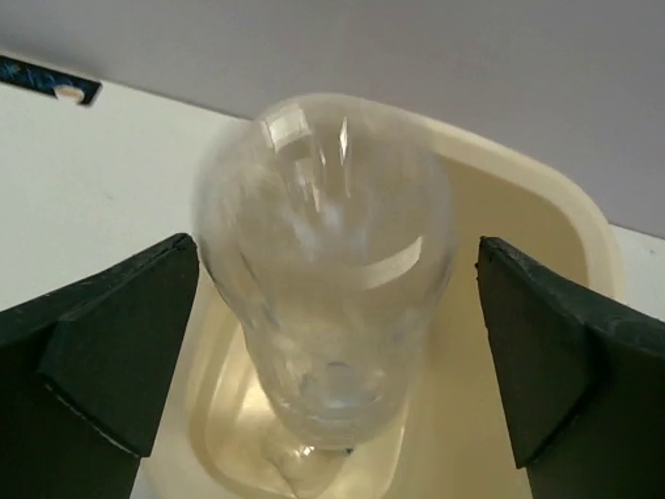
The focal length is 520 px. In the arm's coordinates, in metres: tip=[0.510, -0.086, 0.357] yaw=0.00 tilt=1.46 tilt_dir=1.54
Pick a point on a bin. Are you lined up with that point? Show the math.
Bin: at (447, 449)
Where the gripper would land if lowered vertically: (236, 420)
Error right in the picture ≈ 0.154 m
Error up in the picture ≈ -0.024 m
Picture right, in the arm's axes = (cos(yaw), sin(yaw)) = (cos(0.00), sin(0.00)) = (1.000, 0.000)
Picture up, in the arm's axes = (-sin(yaw), cos(yaw)) = (0.000, 1.000)
Move = error right × picture right + error up × picture up = 0.154 × (1.000, 0.000) + (-0.024) × (0.000, 1.000) = (0.154, -0.024) m
New position = tip + move = (0.510, -0.086) + (0.154, -0.024) = (0.664, -0.110) m
Length of the move = √(0.154² + (-0.024)²) = 0.156 m
Lined up (within 0.02 m)? 0.156 ≥ 0.02, so no
